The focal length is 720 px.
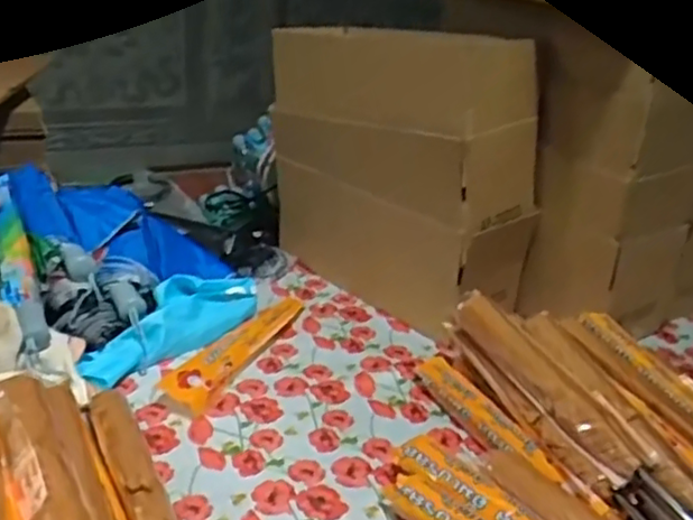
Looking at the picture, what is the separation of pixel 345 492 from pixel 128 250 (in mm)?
550

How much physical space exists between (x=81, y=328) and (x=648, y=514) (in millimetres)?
736

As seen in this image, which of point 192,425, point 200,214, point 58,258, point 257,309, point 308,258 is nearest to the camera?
point 192,425

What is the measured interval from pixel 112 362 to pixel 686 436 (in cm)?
70.7

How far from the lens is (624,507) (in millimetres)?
748

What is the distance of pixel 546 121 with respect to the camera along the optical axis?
3.391 feet

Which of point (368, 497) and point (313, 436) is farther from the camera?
point (313, 436)

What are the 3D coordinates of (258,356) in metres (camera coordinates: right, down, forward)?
(-0.125, 0.138, 1.027)

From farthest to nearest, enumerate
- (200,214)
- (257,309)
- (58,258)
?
1. (200,214)
2. (257,309)
3. (58,258)

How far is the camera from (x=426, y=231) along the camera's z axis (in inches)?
41.73

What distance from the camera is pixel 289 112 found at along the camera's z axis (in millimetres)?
1218

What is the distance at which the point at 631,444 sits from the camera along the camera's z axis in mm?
771

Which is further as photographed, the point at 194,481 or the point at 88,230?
the point at 88,230

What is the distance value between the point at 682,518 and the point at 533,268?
44.1cm

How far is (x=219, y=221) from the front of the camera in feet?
5.319

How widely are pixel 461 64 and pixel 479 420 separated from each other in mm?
496

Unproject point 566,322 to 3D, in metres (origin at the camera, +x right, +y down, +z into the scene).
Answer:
(0.317, 0.089, 1.037)

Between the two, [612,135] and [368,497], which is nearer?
[368,497]

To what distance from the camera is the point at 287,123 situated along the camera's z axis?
1236 mm

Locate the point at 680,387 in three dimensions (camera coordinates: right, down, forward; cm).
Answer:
(43.4, 16.6, 93.9)

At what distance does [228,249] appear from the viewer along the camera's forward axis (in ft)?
4.225

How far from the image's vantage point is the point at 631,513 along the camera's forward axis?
0.744 m

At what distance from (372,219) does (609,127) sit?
389 mm
